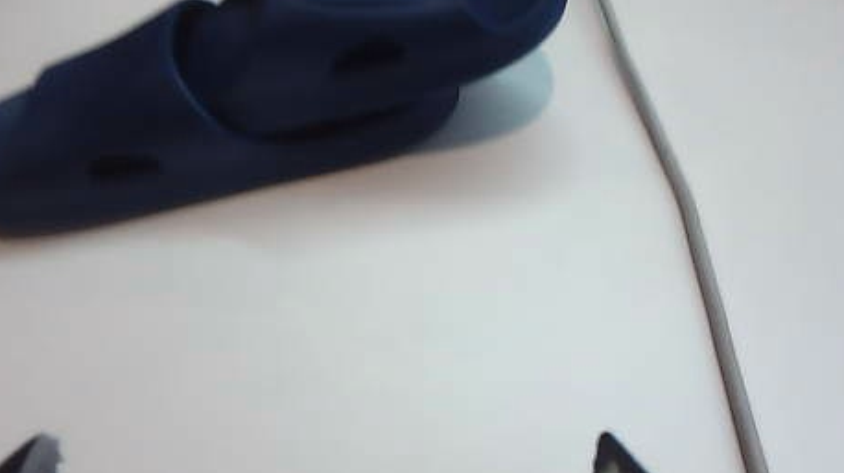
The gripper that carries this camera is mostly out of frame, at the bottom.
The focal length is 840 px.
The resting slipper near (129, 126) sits 41.5 cm from the camera.
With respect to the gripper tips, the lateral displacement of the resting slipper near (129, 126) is 13.3 cm to the left.
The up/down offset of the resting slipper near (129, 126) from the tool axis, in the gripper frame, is 13.4 cm down.
